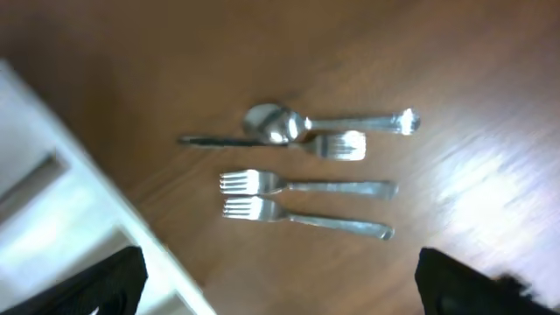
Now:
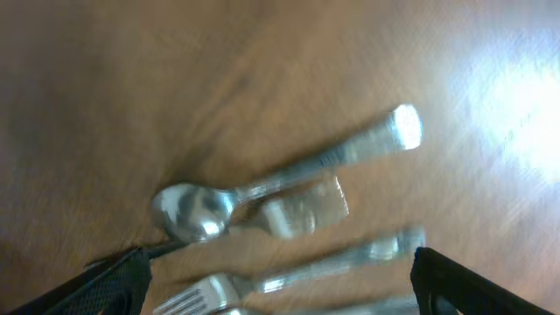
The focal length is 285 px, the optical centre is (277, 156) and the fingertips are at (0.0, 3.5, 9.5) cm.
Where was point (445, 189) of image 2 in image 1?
[418, 164]
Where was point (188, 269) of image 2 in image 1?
[247, 161]
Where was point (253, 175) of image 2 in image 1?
[318, 117]
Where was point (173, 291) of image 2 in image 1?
[231, 171]
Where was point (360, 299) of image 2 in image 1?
[346, 216]
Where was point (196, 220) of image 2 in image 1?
[270, 131]
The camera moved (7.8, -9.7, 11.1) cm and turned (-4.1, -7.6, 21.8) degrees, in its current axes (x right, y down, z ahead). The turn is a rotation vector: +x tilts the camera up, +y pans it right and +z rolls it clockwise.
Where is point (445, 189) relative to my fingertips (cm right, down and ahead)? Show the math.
Match in image 1: (418, 164)
Lens distortion: small
Without the rotation = (418, 164) rotated by (4.1, 7.6, -21.8) degrees = (457, 79)
Parallax in y = 79 - 189 = -110 px
Pixels from centre = 79 - 156 = -77 px
Depth = (focal length · move down - pixels from centre · move ahead) / parallax = (285 · (-9.7) - (-77) · 11.1) / (-110) = (-2764.5 - (-854.7)) / (-110) = -1909.8 / (-110) = 17.4 cm
Right of the camera = (x - centre x) · depth / focal length = (445 - 277) · 17.4 / 285 = 10.3 cm
Down from the camera = (y - centre y) · depth / focal length = (189 - 156) · 17.4 / 285 = 2.0 cm
Offset = (right, down, depth) - fingertips = (10.3, 2.0, 17.4) - (0.0, 3.5, 9.5) = (10.3, -1.5, 7.9) cm
Is that point where the fingertips would close? no
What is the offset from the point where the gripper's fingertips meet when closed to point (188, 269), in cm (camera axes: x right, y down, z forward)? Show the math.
Match in image 1: (247, 161)
Lens distortion: small
Without the rotation = (247, 161) rotated by (4.1, 7.6, -21.8) degrees = (284, 145)
Parallax in y = 145 - 269 = -124 px
Pixels from centre = 145 - 156 = -11 px
Depth = (focal length · move down - pixels from centre · move ahead) / parallax = (285 · (-9.7) - (-11) · 11.1) / (-124) = (-2764.5 - (-122.1)) / (-124) = -2642.4 / (-124) = 21.3 cm
Right of the camera = (x - centre x) · depth / focal length = (188 - 277) · 21.3 / 285 = -6.7 cm
Down from the camera = (y - centre y) · depth / focal length = (269 - 156) · 21.3 / 285 = 8.4 cm
Offset = (right, down, depth) - fingertips = (-6.7, 8.4, 21.3) - (0.0, 3.5, 9.5) = (-6.7, 4.9, 11.8) cm
Is that point where the fingertips would close? no
